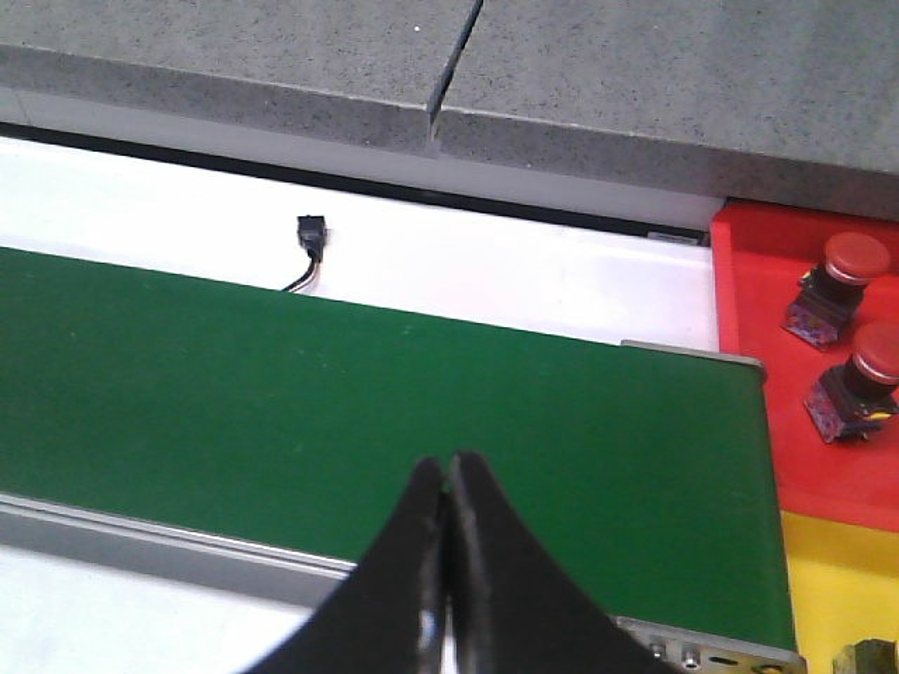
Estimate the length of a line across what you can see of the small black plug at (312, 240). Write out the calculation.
Real size ≈ 3.4 cm
Edges: (312, 216), (312, 259)
Size in pixels = 259 − 216 = 43 px
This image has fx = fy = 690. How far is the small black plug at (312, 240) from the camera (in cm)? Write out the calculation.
Distance = focal length × real size / size in pixels = 690 × 3.4 / 43 = 54.6 cm
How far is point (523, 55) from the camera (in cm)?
53.7
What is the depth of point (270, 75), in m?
0.508
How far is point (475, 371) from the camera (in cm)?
37.1
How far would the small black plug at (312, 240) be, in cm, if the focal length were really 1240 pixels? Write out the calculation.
Distance = focal length × real size / size in pixels = 1240 × 3.4 / 43 = 98.0 cm
